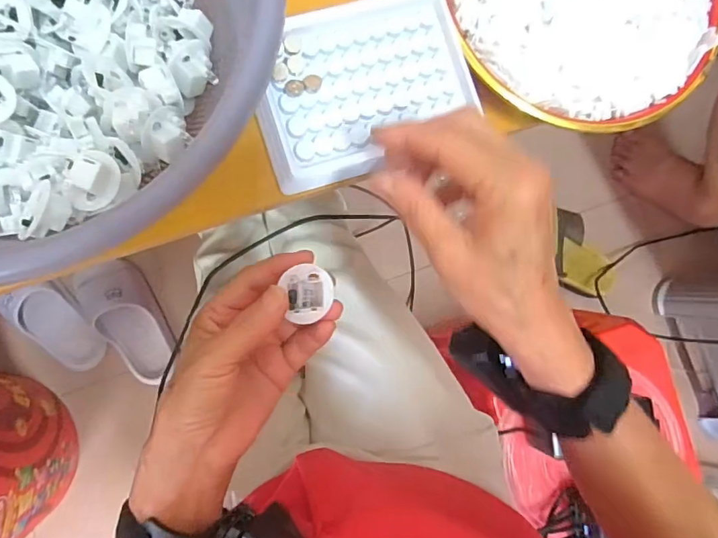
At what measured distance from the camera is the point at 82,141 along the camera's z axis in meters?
0.251

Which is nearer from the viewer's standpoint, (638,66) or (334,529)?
(334,529)

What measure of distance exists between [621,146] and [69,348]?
1.061 metres

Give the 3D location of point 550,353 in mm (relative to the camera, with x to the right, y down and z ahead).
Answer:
(93, 42, 249)

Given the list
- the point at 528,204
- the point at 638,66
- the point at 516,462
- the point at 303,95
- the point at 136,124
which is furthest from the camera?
the point at 516,462

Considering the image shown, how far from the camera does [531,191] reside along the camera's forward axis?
22.7cm

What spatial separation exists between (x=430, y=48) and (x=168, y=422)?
0.279 metres

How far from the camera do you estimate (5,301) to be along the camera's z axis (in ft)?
2.160

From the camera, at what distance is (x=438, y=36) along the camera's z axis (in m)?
0.321

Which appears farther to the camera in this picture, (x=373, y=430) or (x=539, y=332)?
(x=373, y=430)

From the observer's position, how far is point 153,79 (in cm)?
26.4

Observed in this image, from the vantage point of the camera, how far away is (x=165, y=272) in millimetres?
747

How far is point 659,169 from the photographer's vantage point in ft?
3.136

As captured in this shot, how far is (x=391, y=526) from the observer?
0.308 meters

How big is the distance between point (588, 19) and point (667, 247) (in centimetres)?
88.5

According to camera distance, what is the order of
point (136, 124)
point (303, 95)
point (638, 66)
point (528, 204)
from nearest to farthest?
point (528, 204) < point (136, 124) < point (303, 95) < point (638, 66)

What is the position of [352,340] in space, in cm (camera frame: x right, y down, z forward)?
(-0.9, 7.0, 46.6)

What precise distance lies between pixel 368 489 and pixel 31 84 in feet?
1.099

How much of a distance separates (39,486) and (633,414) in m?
0.675

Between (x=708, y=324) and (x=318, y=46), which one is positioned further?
(x=708, y=324)

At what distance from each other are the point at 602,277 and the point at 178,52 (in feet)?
2.807

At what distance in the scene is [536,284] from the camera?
0.788 feet

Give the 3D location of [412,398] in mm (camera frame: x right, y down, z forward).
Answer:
(45, 118, 437)
